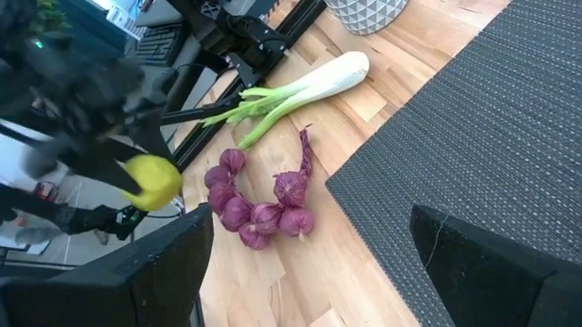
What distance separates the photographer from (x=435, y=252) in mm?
92

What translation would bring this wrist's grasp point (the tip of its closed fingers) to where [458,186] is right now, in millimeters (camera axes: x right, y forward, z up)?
(177, 215, -4)

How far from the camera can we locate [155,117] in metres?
0.377

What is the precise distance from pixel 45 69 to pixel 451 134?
460 mm

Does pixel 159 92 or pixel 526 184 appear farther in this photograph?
pixel 159 92

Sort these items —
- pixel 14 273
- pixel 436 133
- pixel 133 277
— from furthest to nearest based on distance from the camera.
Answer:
pixel 14 273
pixel 436 133
pixel 133 277

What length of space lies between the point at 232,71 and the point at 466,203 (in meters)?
0.654

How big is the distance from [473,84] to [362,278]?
271mm

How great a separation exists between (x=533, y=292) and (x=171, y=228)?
87 millimetres

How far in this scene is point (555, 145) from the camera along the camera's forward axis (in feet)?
0.922

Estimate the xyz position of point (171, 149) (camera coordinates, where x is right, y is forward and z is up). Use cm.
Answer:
(-34.1, 85.2, 4.9)

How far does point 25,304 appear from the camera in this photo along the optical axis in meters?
0.037

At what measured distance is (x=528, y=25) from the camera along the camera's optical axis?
338mm

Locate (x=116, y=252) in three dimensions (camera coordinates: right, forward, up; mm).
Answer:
(-40, 67, -20)

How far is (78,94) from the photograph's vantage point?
1.024 feet

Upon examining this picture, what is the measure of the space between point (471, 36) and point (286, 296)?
43.0 centimetres

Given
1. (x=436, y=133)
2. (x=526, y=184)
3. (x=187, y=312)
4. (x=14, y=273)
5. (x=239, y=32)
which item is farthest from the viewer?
(x=14, y=273)

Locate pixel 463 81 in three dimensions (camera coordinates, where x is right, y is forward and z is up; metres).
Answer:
(0.217, 0.365, 0.106)

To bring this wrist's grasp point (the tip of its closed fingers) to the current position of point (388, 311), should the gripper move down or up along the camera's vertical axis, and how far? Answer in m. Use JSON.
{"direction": "down", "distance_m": 0.142}

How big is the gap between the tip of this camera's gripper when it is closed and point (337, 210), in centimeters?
31.5

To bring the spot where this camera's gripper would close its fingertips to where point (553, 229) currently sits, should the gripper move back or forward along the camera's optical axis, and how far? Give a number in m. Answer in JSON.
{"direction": "forward", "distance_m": 0.151}

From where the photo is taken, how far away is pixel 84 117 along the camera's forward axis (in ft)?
1.037

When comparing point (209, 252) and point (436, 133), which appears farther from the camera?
point (436, 133)

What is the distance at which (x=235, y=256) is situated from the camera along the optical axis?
1.705 feet

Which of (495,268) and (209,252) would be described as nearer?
(495,268)

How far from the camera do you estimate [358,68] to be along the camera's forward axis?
44.4 cm

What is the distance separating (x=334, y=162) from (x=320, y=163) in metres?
0.026
